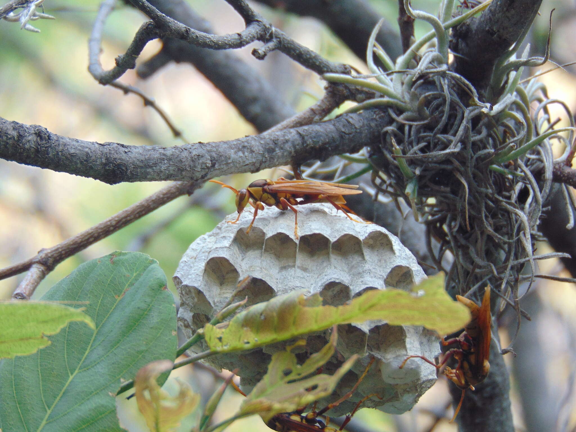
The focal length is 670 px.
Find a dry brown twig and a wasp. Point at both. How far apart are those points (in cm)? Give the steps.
Dry brown twig: at (88, 238), depth ≈ 11.8 cm
Wasp: at (290, 196), depth ≈ 11.9 cm
Gap in the image plane ≈ 3.6 cm
Depth gap = 11.9 - 11.8 = 0.1 cm
Distance = √(gap in the image plane² + depth gap²) = √(3.6² + 0.1²) = 3.6 cm
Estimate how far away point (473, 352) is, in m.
0.118
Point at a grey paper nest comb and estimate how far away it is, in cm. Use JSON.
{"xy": [312, 270], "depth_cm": 11.0}
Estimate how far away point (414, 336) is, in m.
0.104
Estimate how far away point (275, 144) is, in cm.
11.1
